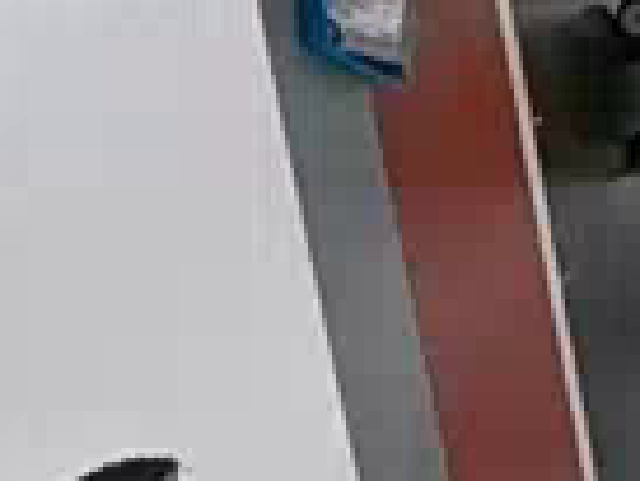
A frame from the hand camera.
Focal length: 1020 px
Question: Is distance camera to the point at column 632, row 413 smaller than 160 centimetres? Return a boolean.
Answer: False

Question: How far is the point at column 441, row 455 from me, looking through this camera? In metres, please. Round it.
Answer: Maybe 2.38 metres.

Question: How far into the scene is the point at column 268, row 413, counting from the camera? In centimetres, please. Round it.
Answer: Looks like 57 centimetres.

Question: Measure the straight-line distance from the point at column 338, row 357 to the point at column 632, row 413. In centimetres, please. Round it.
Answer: About 194 centimetres.

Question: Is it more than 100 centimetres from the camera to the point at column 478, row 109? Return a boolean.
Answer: True

